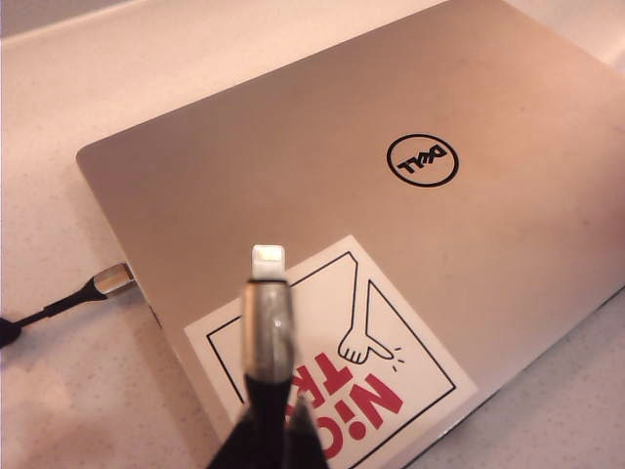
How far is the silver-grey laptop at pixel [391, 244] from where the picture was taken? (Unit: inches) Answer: It's about 8.7 inches away.
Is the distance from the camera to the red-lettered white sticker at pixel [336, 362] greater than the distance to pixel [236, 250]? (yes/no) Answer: No
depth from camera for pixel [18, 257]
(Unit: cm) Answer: Pixel [18, 257] sits about 23.6 centimetres away.
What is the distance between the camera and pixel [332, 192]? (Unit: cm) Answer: Roughly 23.7 centimetres.
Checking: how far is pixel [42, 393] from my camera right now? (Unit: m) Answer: Maybe 0.199 metres.
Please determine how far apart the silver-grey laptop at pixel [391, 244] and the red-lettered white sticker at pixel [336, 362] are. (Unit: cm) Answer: They're about 6.5 centimetres apart.
